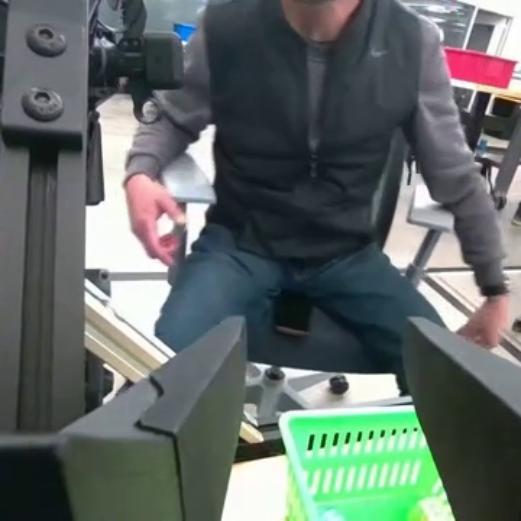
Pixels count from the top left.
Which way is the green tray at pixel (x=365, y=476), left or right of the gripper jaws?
right
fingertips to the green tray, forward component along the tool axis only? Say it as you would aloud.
thirteen centimetres
